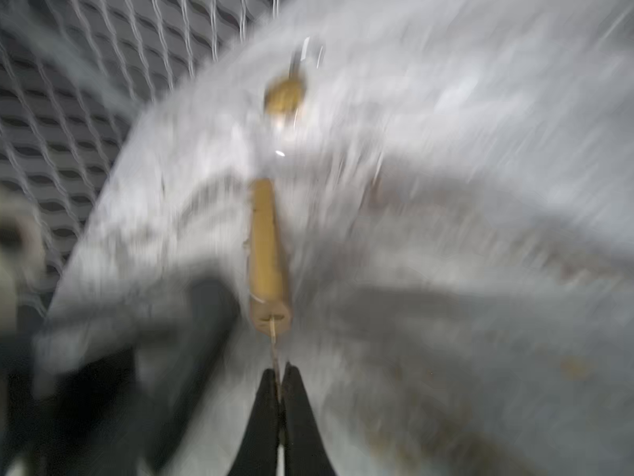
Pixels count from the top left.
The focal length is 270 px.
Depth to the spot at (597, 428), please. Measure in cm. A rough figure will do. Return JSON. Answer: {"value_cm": 12}
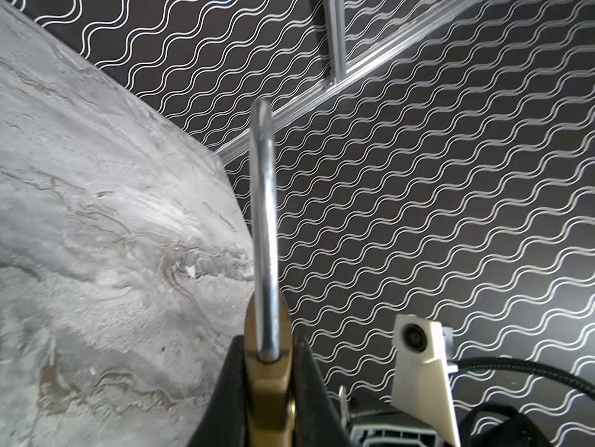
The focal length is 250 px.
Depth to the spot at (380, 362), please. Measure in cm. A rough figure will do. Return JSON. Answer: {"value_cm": 60}
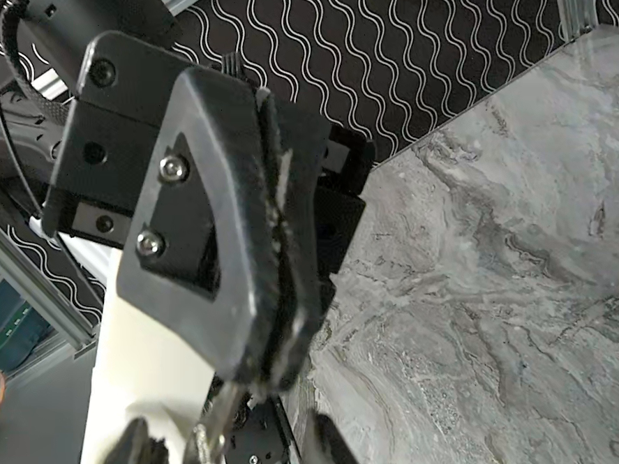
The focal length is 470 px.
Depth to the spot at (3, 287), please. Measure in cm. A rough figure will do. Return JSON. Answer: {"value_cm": 90}
